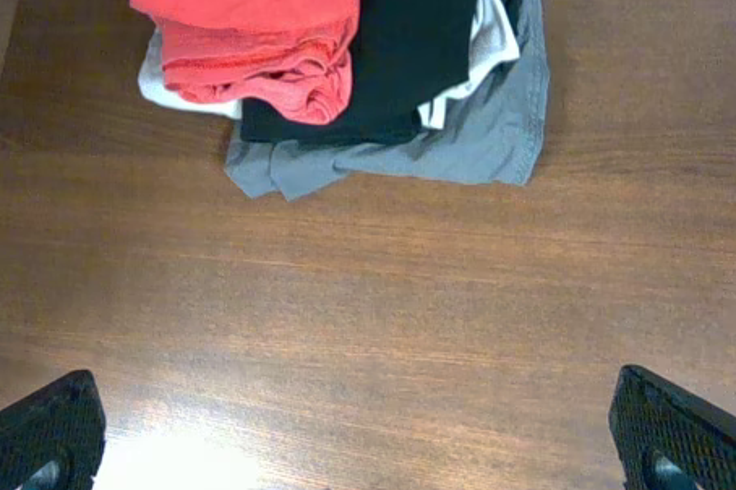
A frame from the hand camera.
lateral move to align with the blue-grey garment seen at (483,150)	right: 10.0 centimetres
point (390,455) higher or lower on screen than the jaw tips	lower
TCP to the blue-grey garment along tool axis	34.2 centimetres
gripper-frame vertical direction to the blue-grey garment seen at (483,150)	down
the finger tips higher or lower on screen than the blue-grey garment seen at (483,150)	lower
